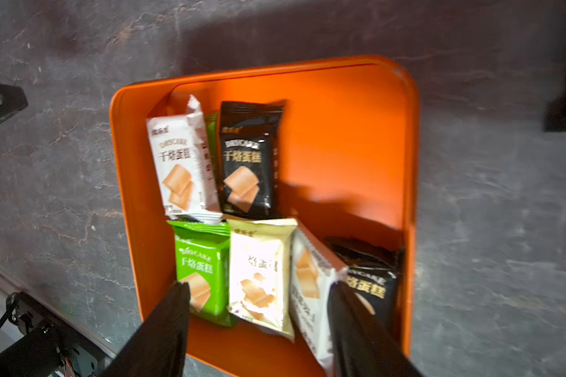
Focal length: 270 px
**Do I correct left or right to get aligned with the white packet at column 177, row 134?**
left

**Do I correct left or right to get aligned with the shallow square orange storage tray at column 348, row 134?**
right

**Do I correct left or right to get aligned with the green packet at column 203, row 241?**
left

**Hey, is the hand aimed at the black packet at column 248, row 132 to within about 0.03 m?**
yes

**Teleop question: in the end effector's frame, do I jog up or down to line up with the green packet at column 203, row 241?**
down

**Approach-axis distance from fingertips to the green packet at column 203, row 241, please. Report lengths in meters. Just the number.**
0.093

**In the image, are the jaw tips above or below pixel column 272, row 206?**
below

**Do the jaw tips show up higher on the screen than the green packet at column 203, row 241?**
no

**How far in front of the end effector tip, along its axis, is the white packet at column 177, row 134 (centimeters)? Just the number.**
12.0

